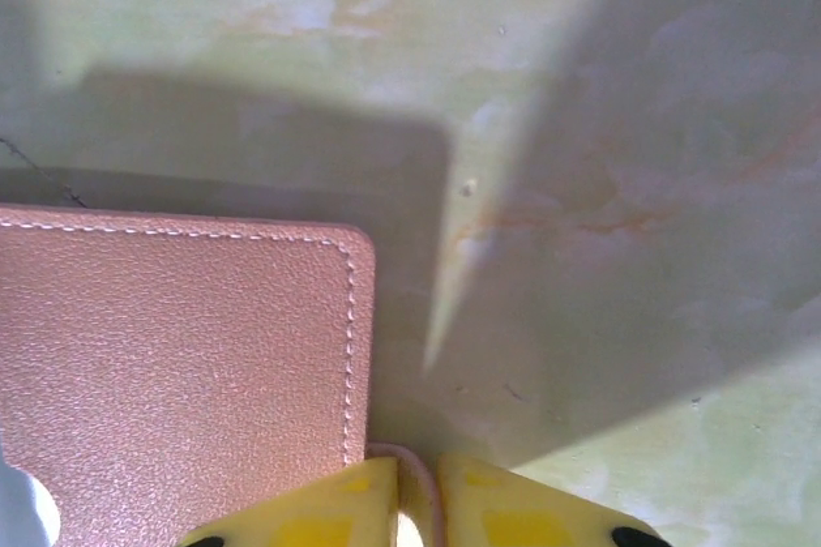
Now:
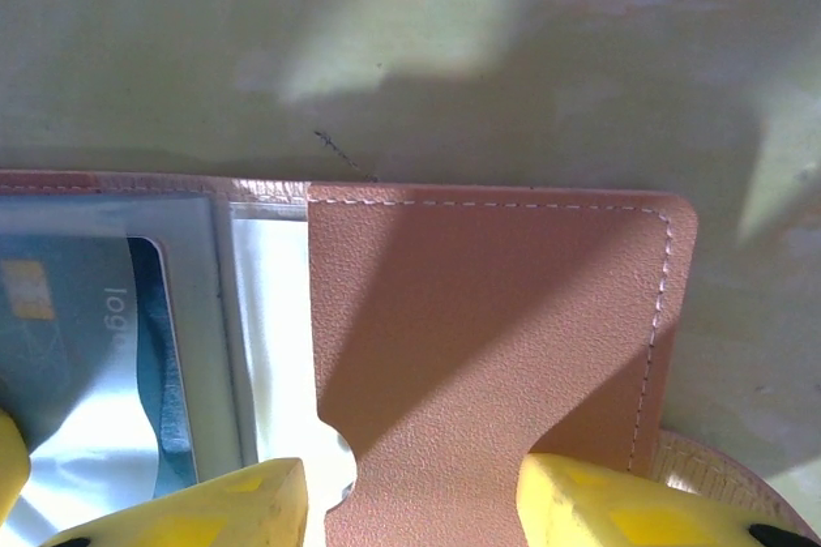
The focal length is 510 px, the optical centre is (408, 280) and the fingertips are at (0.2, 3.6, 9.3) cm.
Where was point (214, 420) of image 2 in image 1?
out of view
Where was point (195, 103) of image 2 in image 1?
out of view
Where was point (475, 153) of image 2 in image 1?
[166, 166]
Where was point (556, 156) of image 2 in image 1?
[246, 169]
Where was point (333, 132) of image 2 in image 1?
[18, 139]
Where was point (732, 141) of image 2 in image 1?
[407, 157]
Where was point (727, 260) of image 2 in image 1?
[413, 269]
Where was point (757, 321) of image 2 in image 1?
[447, 326]
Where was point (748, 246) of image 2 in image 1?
[430, 255]
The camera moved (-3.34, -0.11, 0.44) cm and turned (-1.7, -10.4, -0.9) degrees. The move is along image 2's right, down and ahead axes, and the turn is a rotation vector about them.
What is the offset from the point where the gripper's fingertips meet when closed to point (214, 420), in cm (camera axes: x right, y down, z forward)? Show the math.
Same point in image 1: out of view, so can't triangulate
Estimated depth ≈ 9.5 cm
Right of the camera = (x − centre x) × depth ÷ focal length = (214 − 408) × 9.5 ÷ 510 = -3.6 cm
Down from the camera = (y − centre y) × depth ÷ focal length = (420 − 280) × 9.5 ÷ 510 = 2.6 cm
From the fingertips = (right, down, depth) − fingertips = (-3.6, 2.6, 9.5) − (0.2, 3.6, 9.3) = (-3.8, -1.0, 0.2) cm
Between the fingers? maybe
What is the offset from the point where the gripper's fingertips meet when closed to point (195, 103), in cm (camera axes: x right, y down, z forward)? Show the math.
Same point in image 1: out of view, so can't triangulate
Estimated depth ≈ 8.6 cm
Right of the camera = (x − centre x) × depth ÷ focal length = (195 − 408) × 8.6 ÷ 510 = -3.6 cm
Down from the camera = (y − centre y) × depth ÷ focal length = (103 − 280) × 8.6 ÷ 510 = -3.0 cm
From the fingertips = (right, down, depth) − fingertips = (-3.6, -3.0, 8.6) − (0.2, 3.6, 9.3) = (-3.8, -6.6, -0.7) cm
Between the fingers? no
